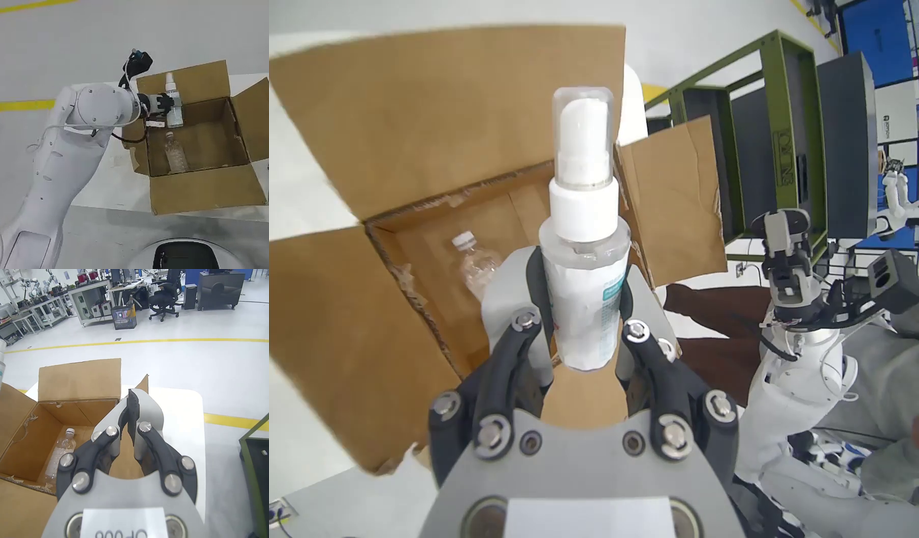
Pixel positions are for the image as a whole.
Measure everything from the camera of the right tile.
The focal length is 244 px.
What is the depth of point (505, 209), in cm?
40.9
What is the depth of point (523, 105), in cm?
22.5
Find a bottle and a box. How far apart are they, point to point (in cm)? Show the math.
Bottle: pixel (475, 269), depth ≈ 38.0 cm
Box: pixel (422, 127), depth ≈ 18.7 cm
Offset across the image ≈ 11.8 cm
Depth offset = 38.0 − 18.7 = 19.3 cm
Total distance = √(offset across the image² + depth offset²) = √(11.8² + 19.3²) = 22.6 cm
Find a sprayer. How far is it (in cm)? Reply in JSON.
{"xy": [582, 229], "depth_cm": 9.3}
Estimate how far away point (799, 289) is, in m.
0.281
